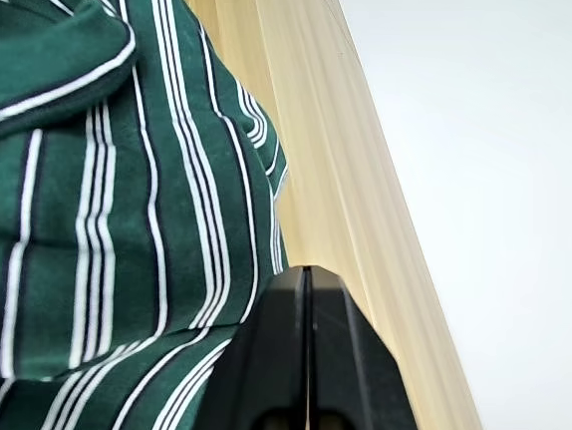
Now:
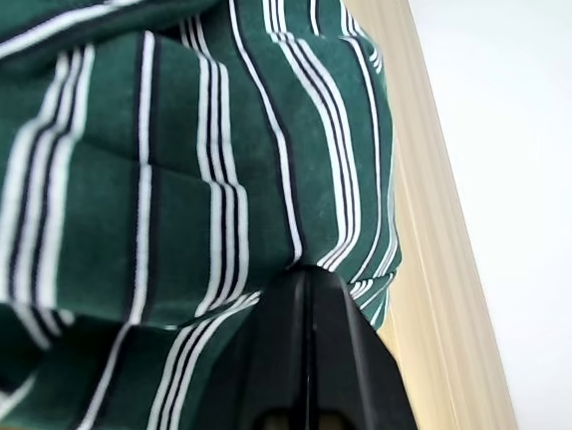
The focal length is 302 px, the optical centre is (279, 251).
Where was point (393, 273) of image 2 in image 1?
hidden
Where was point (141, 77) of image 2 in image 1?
[28, 173]
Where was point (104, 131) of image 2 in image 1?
out of view
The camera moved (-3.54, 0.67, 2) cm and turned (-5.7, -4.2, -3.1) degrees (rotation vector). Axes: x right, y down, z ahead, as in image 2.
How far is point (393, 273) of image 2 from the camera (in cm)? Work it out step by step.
Same point in image 1: hidden, so can't triangulate
Estimated depth: about 14.5 cm
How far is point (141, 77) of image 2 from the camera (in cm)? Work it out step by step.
Same point in image 1: (28, 173)
Lens distortion: small
With the camera's turn undone = (28, 173) rotated by (5.7, 4.2, 3.1) degrees = (61, 133)
Disparity in x = 61 - 141 = -80 px
Pixels from centre = 61 - 279 = -218 px
Depth = (focal length * move right - pixels from centre * move ahead) / disparity = (302 * (-3.54) - (-218) * 2) / (-80) = (-1069.08 - (-436)) / (-80) = -633.08 / (-80) = 7.9 cm
